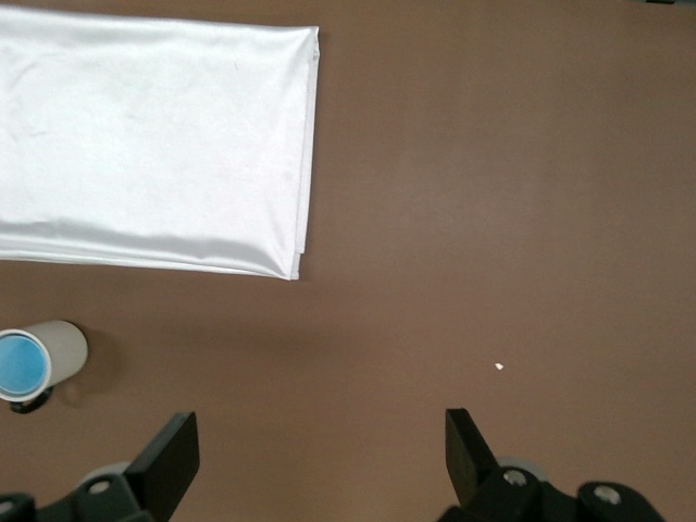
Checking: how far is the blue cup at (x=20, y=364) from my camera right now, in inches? Around 21.3in.
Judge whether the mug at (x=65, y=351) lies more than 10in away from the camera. Yep
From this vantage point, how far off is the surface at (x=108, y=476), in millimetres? The depth is 108mm.
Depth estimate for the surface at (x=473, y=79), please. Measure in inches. Maybe 22.9in.
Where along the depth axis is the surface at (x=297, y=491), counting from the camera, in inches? About 24.5in from the camera.
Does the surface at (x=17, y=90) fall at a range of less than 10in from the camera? Nope
